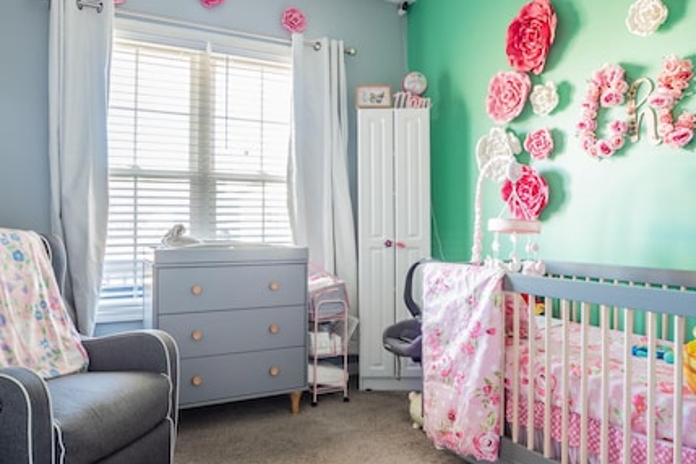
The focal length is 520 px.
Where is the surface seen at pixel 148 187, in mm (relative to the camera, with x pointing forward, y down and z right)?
(2963, -252, -1133)

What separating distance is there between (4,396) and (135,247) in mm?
1501

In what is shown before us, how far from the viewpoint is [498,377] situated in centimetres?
192

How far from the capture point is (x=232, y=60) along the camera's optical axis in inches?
125

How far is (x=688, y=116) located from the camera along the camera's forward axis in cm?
202

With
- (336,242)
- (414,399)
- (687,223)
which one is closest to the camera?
(687,223)

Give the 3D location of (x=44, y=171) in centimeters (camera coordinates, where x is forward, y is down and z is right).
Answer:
(270, -31, -157)

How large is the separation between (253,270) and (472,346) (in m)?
1.24

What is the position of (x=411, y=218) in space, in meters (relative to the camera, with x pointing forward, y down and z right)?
(3.26, -0.08, 0.40)

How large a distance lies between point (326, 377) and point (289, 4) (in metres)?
2.33

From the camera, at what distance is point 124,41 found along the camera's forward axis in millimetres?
2912

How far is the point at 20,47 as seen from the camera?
2655 mm

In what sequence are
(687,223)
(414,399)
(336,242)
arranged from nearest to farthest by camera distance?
(687,223) → (414,399) → (336,242)

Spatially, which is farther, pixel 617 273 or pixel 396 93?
pixel 396 93

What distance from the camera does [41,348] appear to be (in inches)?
80.8

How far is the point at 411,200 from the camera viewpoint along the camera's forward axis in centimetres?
326

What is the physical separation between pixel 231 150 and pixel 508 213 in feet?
5.48

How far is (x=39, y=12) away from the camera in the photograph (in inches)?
106

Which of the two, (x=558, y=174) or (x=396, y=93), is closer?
(x=558, y=174)

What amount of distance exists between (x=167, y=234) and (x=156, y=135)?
655 millimetres

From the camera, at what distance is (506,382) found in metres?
1.94

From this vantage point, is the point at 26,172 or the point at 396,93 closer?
the point at 26,172

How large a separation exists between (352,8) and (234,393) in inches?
101
